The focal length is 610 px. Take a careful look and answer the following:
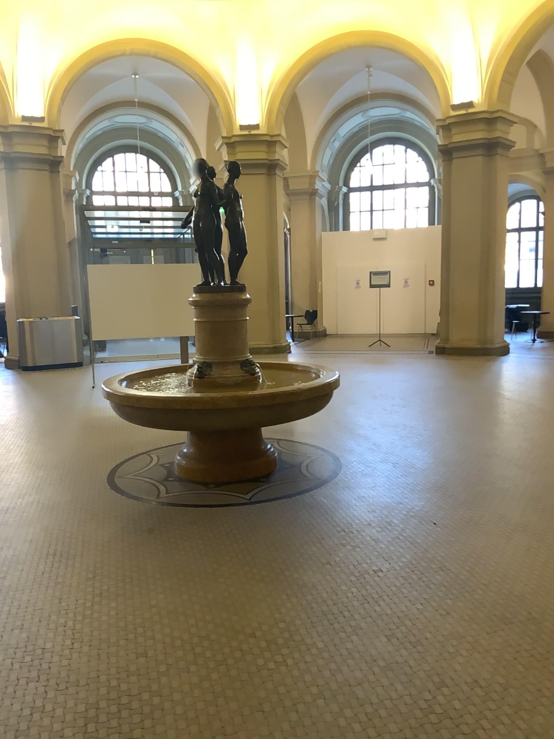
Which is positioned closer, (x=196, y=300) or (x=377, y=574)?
(x=377, y=574)

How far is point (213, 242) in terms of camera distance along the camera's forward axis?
4.91 m

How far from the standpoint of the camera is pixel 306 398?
15.2 feet

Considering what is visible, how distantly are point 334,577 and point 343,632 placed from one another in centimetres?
51

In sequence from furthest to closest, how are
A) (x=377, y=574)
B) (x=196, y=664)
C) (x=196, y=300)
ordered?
(x=196, y=300) > (x=377, y=574) > (x=196, y=664)

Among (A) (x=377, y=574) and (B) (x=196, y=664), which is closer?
(B) (x=196, y=664)

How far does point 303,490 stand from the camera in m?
4.56

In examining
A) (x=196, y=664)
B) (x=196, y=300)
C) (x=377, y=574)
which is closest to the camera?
(x=196, y=664)

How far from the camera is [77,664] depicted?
2529 millimetres

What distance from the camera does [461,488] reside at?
4445mm

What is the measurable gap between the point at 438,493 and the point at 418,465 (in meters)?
0.63

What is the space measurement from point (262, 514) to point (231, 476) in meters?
0.71

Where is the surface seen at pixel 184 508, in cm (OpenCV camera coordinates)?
(-63, 102, 425)

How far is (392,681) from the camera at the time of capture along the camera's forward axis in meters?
2.37

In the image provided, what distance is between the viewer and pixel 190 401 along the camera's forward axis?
14.5 feet

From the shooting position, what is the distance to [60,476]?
16.3ft

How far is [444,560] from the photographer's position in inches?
132

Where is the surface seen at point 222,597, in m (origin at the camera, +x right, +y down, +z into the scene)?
(-0.27, 1.17, 3.03)

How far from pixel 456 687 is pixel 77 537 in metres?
2.41

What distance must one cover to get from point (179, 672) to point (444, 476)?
2.83m

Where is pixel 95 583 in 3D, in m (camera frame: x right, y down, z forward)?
(-0.94, 1.16, 3.20)

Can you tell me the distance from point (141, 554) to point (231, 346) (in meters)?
1.93
